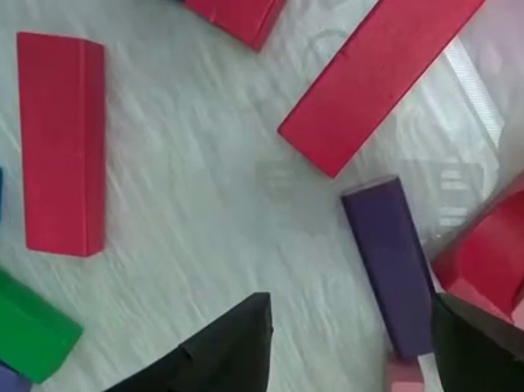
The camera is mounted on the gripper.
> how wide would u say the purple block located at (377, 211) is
Probably around 2.4 cm.
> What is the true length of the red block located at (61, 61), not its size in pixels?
close to 8.8 cm
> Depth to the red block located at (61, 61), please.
About 16.8 cm from the camera.
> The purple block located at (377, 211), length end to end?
7.5 cm, roughly.
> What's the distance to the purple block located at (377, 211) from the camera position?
Approximately 16.9 cm.
